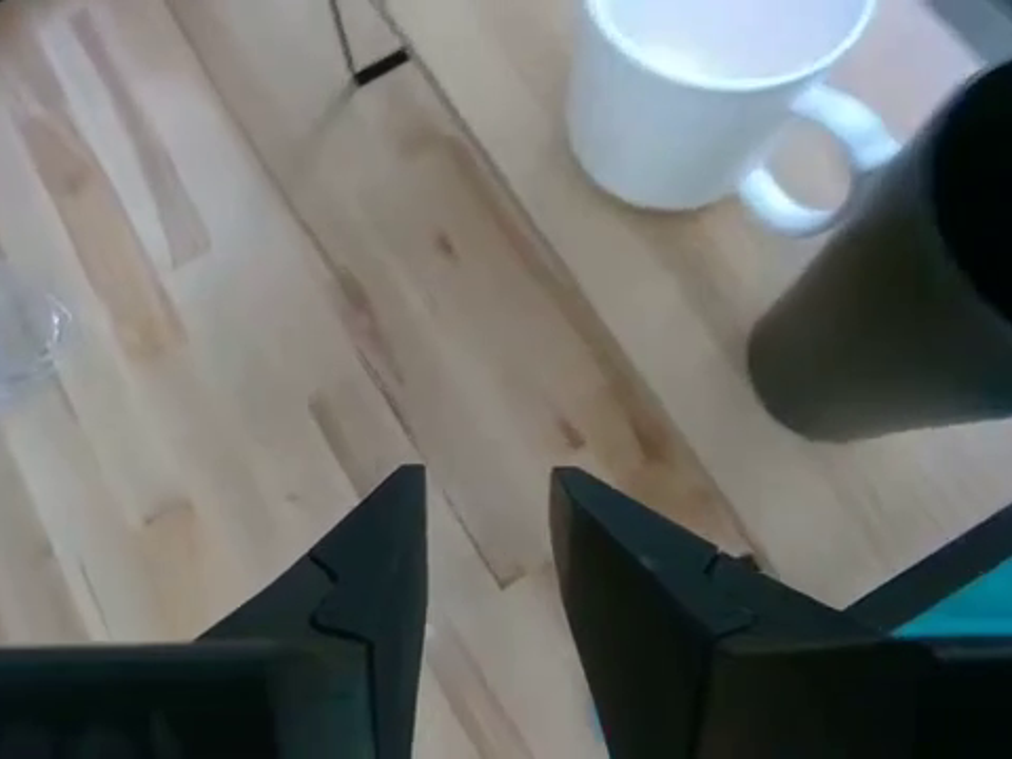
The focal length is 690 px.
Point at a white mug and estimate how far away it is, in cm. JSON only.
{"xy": [684, 74], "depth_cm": 19.8}
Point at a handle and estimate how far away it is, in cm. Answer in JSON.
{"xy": [825, 104], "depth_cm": 20.2}
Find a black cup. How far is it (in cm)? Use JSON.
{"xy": [941, 325], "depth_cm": 14.3}
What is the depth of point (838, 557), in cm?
24.4
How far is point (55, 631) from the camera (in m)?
0.41
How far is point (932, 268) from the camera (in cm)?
13.7
